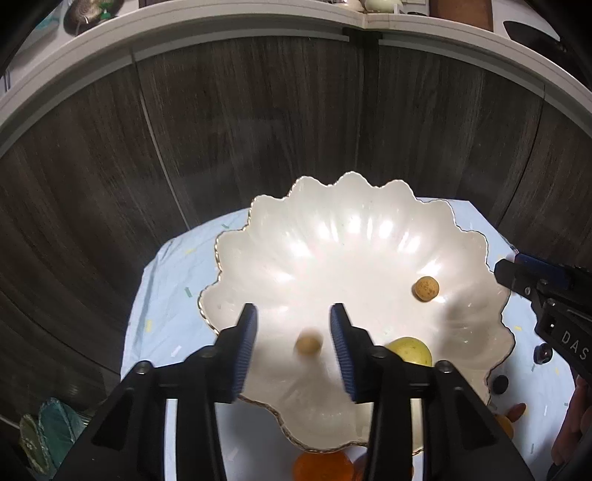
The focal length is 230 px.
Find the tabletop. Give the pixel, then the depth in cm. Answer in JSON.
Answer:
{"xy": [163, 296], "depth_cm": 23.5}

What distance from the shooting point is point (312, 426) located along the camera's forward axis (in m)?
0.115

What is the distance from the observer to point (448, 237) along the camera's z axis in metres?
0.220

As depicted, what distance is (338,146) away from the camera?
47.7 centimetres

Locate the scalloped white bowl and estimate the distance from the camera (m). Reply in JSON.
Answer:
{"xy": [333, 237], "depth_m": 0.268}

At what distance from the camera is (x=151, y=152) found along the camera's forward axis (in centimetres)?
24.8

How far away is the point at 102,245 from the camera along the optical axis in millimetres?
263

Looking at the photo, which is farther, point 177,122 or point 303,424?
point 177,122

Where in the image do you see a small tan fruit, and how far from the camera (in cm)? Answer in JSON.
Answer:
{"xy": [308, 344], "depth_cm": 17.7}

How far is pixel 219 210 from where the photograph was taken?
38.5 cm

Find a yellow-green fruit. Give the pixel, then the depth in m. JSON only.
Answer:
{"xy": [411, 350], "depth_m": 0.141}

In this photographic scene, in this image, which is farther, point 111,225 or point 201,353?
point 111,225

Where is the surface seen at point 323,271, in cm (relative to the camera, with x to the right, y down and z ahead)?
(3.4, 2.2, 25.1)

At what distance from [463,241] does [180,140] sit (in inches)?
15.20

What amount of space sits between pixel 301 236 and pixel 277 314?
93 millimetres

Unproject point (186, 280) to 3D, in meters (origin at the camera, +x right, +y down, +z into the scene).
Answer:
(-0.128, 0.034, 0.251)

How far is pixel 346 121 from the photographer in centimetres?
44.5

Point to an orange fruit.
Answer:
[322, 466]

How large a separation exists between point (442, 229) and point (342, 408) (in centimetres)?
21.9

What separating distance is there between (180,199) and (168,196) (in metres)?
0.022

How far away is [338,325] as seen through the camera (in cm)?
10.4

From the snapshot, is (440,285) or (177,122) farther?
(177,122)
